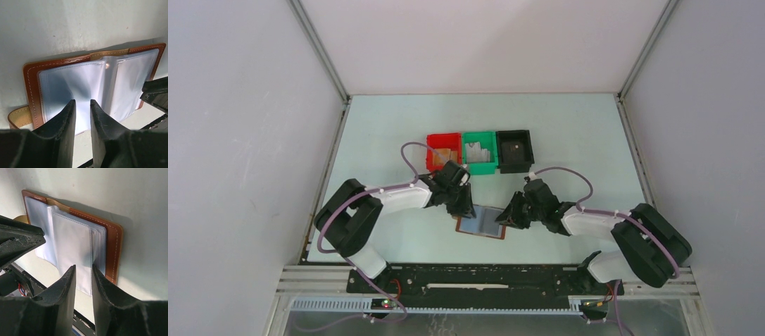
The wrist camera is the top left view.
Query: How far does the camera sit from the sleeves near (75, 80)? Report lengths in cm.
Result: 14.0 cm
